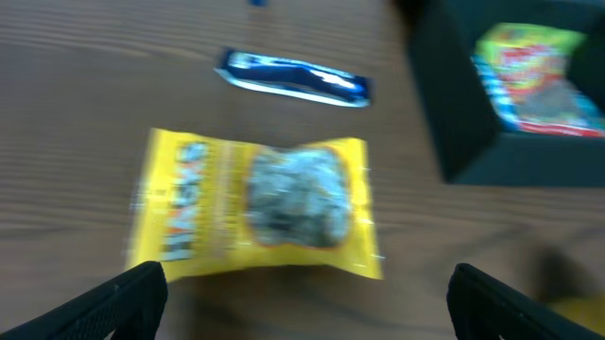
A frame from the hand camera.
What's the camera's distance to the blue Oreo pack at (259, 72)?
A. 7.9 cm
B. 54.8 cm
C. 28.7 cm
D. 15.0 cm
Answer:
C. 28.7 cm
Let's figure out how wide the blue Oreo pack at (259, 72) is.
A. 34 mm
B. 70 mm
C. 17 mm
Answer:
A. 34 mm
